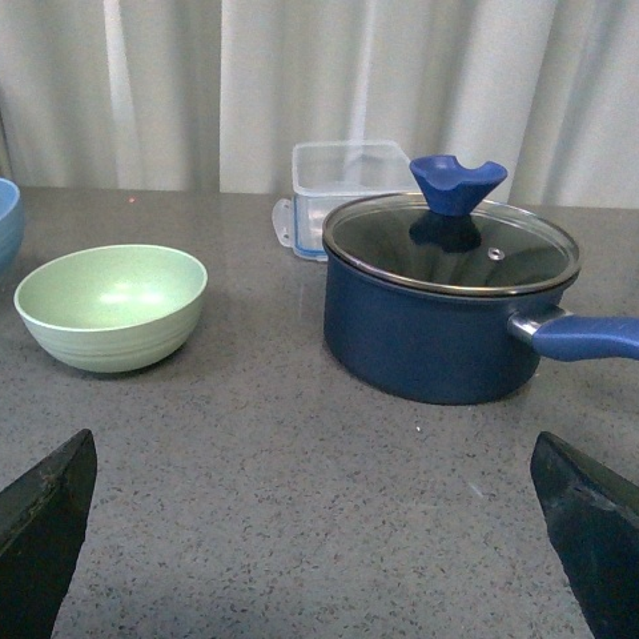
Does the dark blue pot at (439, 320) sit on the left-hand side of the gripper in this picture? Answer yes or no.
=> no
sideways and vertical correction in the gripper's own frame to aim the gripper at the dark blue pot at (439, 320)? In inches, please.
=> In the gripper's frame, pointing the fingers straight at the dark blue pot at (439, 320) calls for a shift of 3.9 in to the right and 3.4 in down.
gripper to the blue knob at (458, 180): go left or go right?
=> Relative to the gripper, the blue knob at (458, 180) is on the right.
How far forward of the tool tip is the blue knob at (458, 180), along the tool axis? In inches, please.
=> Looking down the gripper's axis, the fingertips are behind the blue knob at (458, 180) by 10.7 in.
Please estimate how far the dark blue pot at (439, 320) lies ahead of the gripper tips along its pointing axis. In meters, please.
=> Along the gripper's pointing direction, the dark blue pot at (439, 320) lies ahead of the fingertips by 0.202 m.
